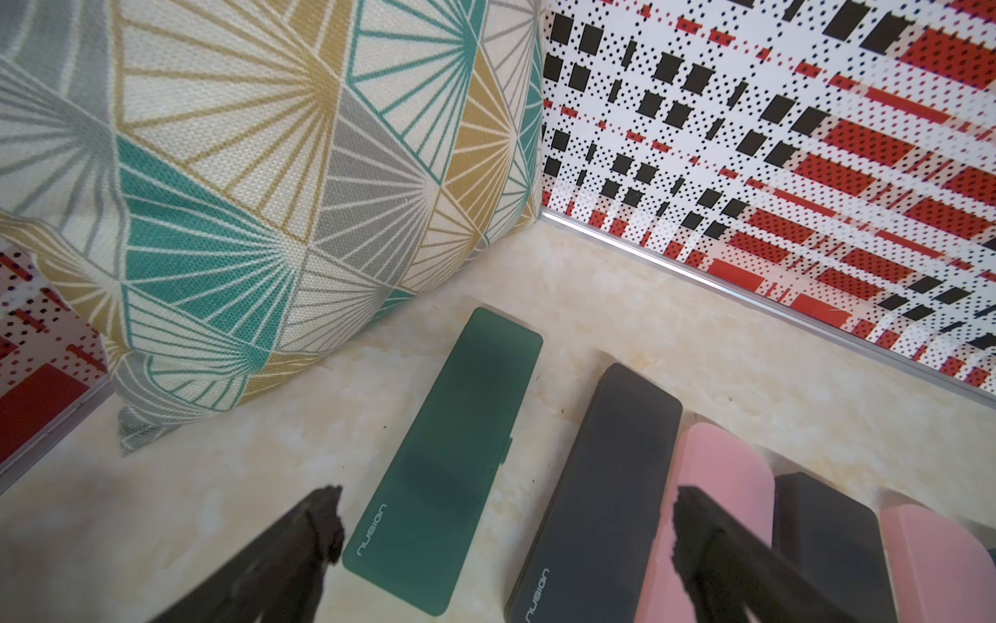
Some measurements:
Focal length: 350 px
Input: To put the dark green case at (x=410, y=543) where the black case at (x=579, y=582) is, should it go right or left in the photo?
(A) left
(B) right
Output: (B)
Input: If the gripper has to avoid the dark green case at (x=410, y=543), which way should it move vertically in the image, up or down?
(A) up
(B) down
Output: (A)
Input: Would going 9.5 cm forward take the gripper's fingertips beyond the black case at (x=579, y=582)?
(A) No
(B) Yes
Output: (B)
